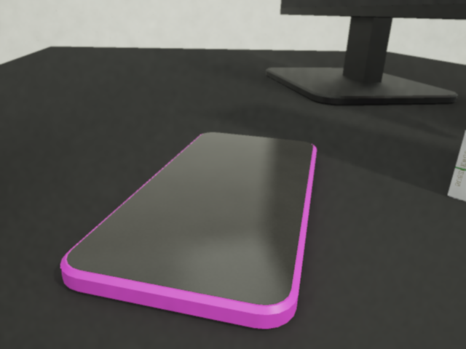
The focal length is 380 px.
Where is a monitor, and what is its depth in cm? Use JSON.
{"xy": [366, 54], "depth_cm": 45.7}
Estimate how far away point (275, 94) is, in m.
0.433
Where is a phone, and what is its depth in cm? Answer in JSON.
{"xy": [207, 233], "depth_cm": 13.9}
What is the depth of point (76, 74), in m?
0.517
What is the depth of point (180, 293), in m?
0.110
